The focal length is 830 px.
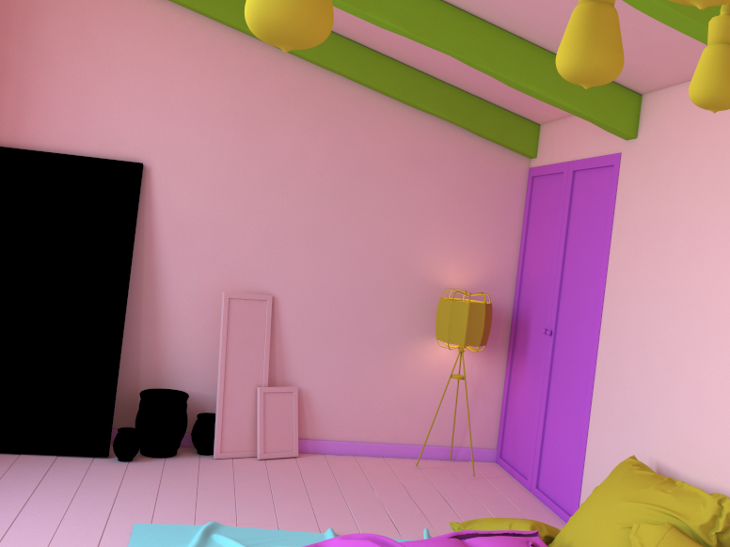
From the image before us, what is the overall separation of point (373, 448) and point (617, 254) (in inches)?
109

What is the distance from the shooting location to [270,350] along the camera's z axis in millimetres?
6835

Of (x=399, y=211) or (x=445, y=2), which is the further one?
(x=399, y=211)

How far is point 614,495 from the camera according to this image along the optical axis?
4.16 m

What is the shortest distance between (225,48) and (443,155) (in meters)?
1.96

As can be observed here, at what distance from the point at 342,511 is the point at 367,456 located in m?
1.47

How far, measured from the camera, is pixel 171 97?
6584 mm

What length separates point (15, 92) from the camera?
639 centimetres

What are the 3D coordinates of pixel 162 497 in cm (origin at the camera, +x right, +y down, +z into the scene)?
(-131, 146, 550)

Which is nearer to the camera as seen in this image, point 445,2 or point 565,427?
point 445,2

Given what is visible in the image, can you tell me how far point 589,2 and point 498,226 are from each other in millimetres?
5942

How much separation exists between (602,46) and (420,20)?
398 cm

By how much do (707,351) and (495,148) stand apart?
10.5 ft

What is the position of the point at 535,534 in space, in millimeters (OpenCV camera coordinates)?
(879, 1344, 4258)

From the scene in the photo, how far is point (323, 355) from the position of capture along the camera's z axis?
6915mm

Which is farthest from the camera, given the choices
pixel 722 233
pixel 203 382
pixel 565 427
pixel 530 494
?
pixel 203 382

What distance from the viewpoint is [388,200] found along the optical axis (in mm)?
6928

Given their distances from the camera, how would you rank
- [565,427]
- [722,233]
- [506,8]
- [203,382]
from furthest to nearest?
1. [203,382]
2. [565,427]
3. [506,8]
4. [722,233]

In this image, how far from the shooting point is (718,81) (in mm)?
1490

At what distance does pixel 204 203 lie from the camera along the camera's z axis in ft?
21.9

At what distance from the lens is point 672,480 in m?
4.17

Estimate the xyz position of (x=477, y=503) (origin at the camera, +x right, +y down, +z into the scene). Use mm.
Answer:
(815, 1665, 6014)

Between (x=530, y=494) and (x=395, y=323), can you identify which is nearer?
(x=530, y=494)
